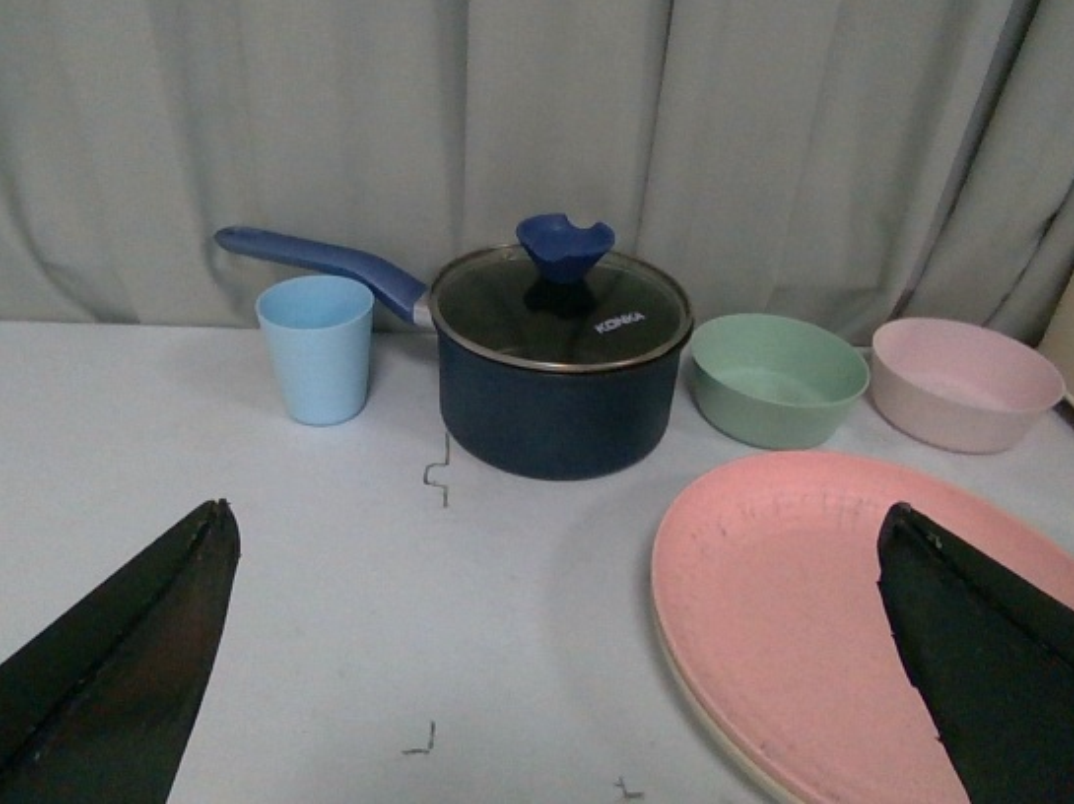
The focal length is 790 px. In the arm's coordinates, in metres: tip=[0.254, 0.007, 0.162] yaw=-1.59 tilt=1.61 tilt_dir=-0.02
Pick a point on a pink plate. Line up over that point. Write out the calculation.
Pink plate: at (771, 617)
Where the gripper would land: below the picture
Offset right in the picture ≈ 0.153 m
Offset up in the picture ≈ 0.206 m
Picture right, in the arm's axes = (cos(yaw), sin(yaw)) = (cos(-1.59), sin(-1.59)) = (-0.019, -1.000)
Picture up, in the arm's axes = (-sin(yaw), cos(yaw)) = (1.000, -0.019)
Move = offset right × picture right + offset up × picture up = 0.153 × (-0.019, -1.000) + 0.206 × (1.000, -0.019) = (0.203, -0.157) m
Target = tip + move = (0.254, 0.007) + (0.203, -0.157) = (0.457, -0.150) m
Length of the move = √(0.203² + (-0.157)²) = 0.257 m
Lined up to begin with (within 0.02 m)? 0.257 ≥ 0.02, so no
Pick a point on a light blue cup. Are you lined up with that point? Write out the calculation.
Light blue cup: at (334, 395)
Where the gripper would land: below the picture
Offset right in the picture ≈ -0.092 m
Offset up in the picture ≈ 0.372 m
Picture right, in the arm's axes = (cos(yaw), sin(yaw)) = (cos(-1.59), sin(-1.59)) = (-0.019, -1.000)
Picture up, in the arm's axes = (-sin(yaw), cos(yaw)) = (1.000, -0.019)
Move = offset right × picture right + offset up × picture up = -0.092 × (-0.019, -1.000) + 0.372 × (1.000, -0.019) = (0.374, 0.085) m
Target = tip + move = (0.254, 0.007) + (0.374, 0.085) = (0.628, 0.092) m
Length of the move = √(0.374² + 0.085²) = 0.384 m
Lined up (within 0.02 m)? 0.384 ≥ 0.02, so no
